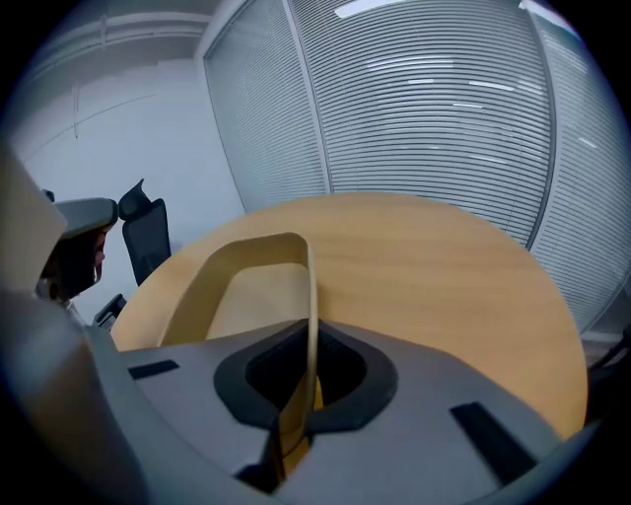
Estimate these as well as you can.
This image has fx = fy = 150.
the surface at (275, 148) distance from the surface at (430, 144) - 892 millimetres
the surface at (233, 139) distance from the surface at (323, 216) - 1304 millimetres
the surface at (206, 197) distance from the surface at (215, 168) - 315 millimetres
camera range to the surface at (343, 126) - 586 millimetres
the surface at (323, 216) depth (from camera) - 451 millimetres
the surface at (275, 148) distance from lens - 875 millimetres
the surface at (206, 197) z distance from camera - 1255 millimetres
